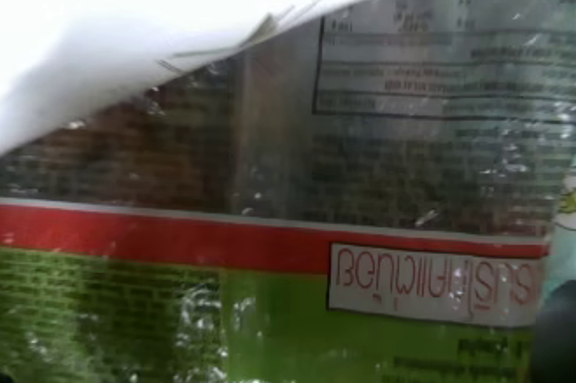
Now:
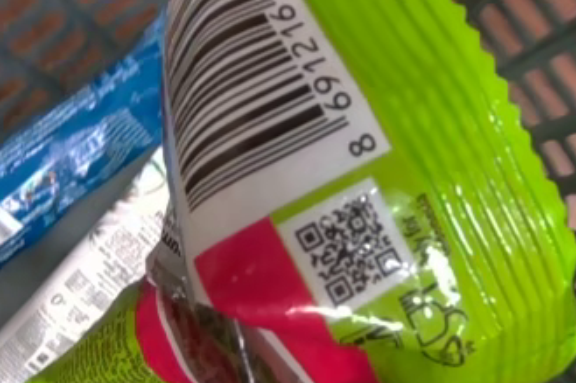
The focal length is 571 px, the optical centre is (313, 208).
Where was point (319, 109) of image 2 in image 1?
moved
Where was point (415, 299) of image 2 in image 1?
moved
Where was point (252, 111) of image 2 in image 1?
moved
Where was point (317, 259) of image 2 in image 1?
moved
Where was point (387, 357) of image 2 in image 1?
moved
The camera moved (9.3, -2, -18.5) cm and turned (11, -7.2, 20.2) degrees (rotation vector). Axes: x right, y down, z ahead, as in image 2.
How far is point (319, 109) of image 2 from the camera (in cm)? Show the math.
In image 1: it moved, so can't triangulate
Depth by eye ≈ 7.1 cm
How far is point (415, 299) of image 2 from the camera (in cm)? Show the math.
In image 1: it moved, so can't triangulate
Depth by eye ≈ 6.9 cm
